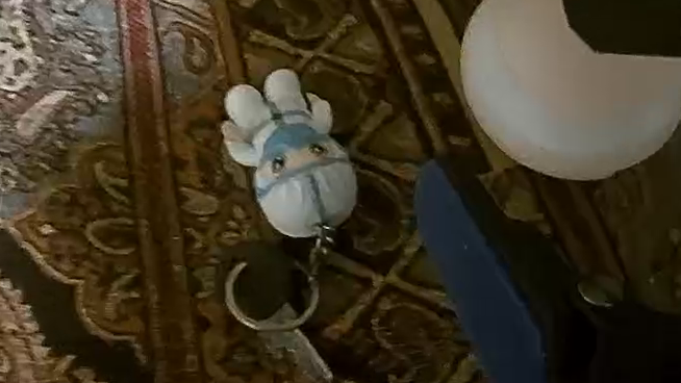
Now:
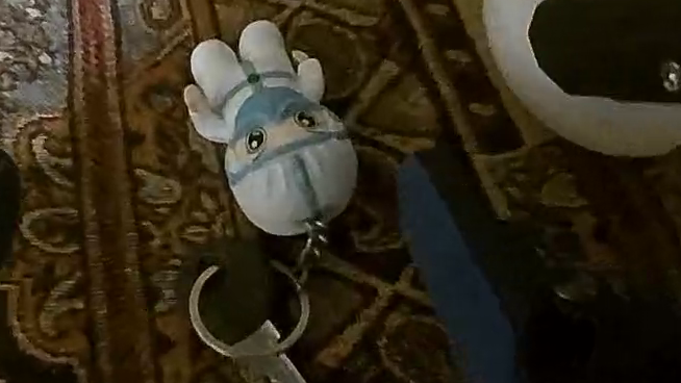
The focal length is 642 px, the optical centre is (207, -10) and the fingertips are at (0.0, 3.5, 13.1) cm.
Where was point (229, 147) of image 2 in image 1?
[258, 168]
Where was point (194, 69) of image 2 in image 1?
[228, 107]
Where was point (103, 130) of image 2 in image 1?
[153, 156]
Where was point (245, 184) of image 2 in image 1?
[269, 197]
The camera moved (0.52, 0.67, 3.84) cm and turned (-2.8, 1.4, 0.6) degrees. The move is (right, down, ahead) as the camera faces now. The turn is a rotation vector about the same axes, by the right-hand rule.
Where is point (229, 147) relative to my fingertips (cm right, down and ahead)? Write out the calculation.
Match in image 1: (258, 168)
Lens distortion: too large to triangulate
Depth ≈ 12.6 cm
Right of the camera = (x - centre x) · depth / focal length = (229 - 207) · 12.6 / 642 = 0.4 cm
Down from the camera = (y - centre y) · depth / focal length = (147 - (-10)) · 12.6 / 642 = 3.1 cm
Offset = (right, down, depth) - fingertips = (0.4, 3.1, 12.6) - (0.0, 3.5, 13.1) = (0.4, -0.4, -0.5) cm
If I closed now, would that point be between the fingertips? yes
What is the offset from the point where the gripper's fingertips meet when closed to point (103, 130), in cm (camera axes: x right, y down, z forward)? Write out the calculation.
Match in image 1: (153, 156)
Lens distortion: small
With the camera's turn undone = (153, 156) rotated by (2.8, -1.4, -0.6) degrees = (139, 124)
Shift in x = 139 - 103 = 36 px
Pixels from centre = 139 - 207 = -68 px
Depth = (focal length · move right - pixels from centre · move ahead) / shift = (642 · 0.52 - (-68) · 3.84) / 36 = (333.84 - (-261.12)) / 36 = 594.96 / 36 = 16.5 cm
Right of the camera = (x - centre x) · depth / focal length = (103 - 207) · 16.5 / 642 = -2.7 cm
Down from the camera = (y - centre y) · depth / focal length = (130 - (-10)) · 16.5 / 642 = 3.6 cm
Offset = (right, down, depth) - fingertips = (-2.7, 3.6, 16.5) - (0.0, 3.5, 13.1) = (-2.7, 0.1, 3.4) cm
If I closed now, would that point be between the fingertips? no
